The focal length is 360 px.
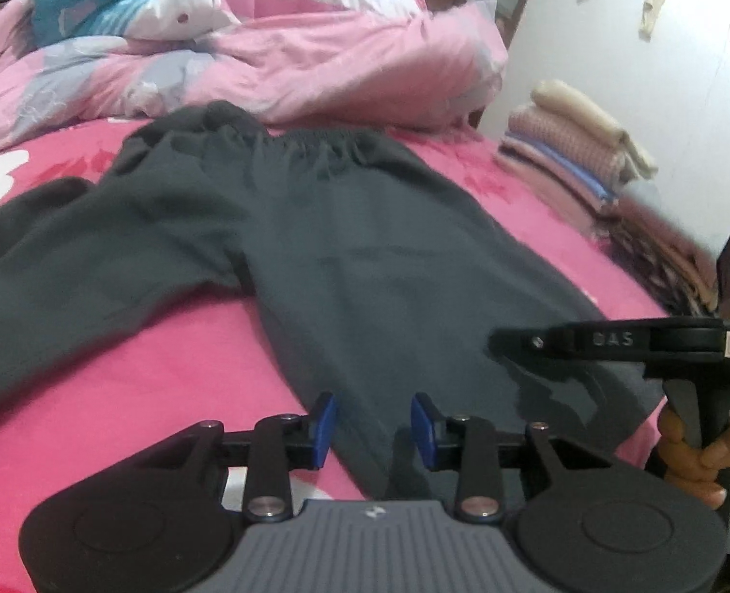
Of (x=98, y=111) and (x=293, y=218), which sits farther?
(x=98, y=111)

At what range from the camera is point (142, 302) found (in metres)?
0.176

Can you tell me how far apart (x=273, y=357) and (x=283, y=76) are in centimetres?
51.7

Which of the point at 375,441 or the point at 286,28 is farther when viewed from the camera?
the point at 286,28

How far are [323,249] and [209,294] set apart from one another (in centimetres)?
9.0

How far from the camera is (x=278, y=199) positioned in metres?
0.287

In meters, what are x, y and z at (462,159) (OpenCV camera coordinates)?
(0.190, -0.273, 0.662)

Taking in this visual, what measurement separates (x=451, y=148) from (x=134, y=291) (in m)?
0.685

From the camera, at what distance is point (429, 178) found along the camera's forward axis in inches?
16.70

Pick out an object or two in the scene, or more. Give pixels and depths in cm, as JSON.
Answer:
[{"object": "pink flowered bed cover", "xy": [144, 378], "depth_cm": 15.3}, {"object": "rumpled pink quilt", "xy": [255, 58], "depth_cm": 52.8}]

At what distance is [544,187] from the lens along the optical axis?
25.08 inches

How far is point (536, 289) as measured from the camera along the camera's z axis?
1.034 feet

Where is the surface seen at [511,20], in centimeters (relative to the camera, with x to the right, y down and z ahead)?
(84.7, -165.6, 154.0)

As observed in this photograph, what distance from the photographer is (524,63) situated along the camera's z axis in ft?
5.141

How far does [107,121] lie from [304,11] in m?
0.416

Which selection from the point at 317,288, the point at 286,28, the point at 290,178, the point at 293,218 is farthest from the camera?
the point at 286,28

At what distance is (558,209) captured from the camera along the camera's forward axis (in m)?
0.616

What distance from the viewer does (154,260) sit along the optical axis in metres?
0.195
